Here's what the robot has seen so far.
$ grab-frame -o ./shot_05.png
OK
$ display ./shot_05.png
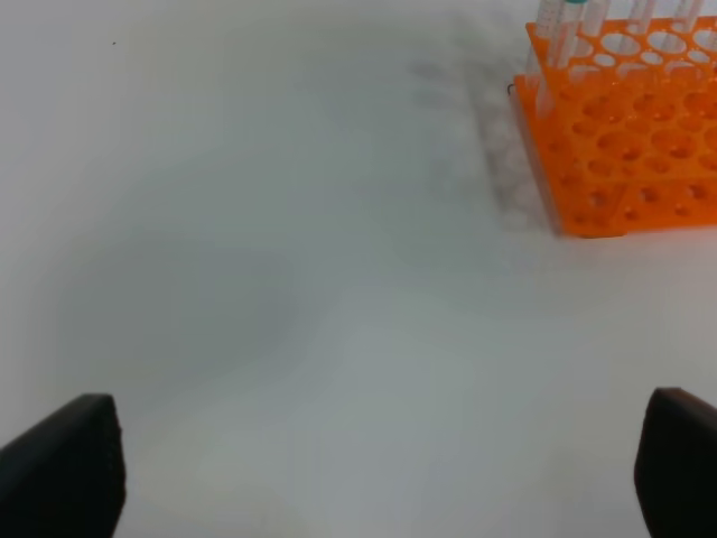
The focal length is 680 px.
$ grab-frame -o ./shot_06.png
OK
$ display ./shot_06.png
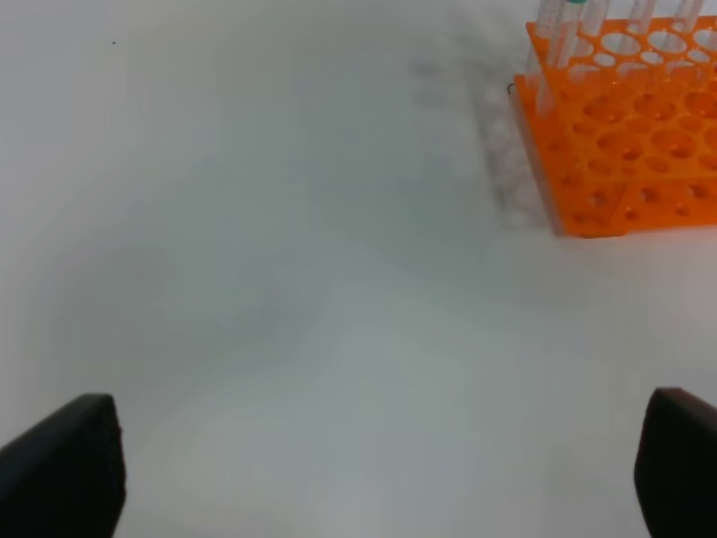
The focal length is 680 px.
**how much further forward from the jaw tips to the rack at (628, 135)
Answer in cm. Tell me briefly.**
28 centimetres.

